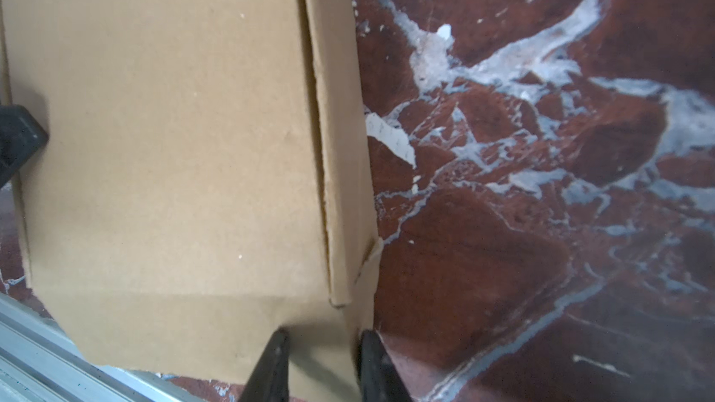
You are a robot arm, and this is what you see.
Prompt: you're the gripper. is the cardboard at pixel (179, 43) less than 200 mm from your fingertips?
Response: Yes.

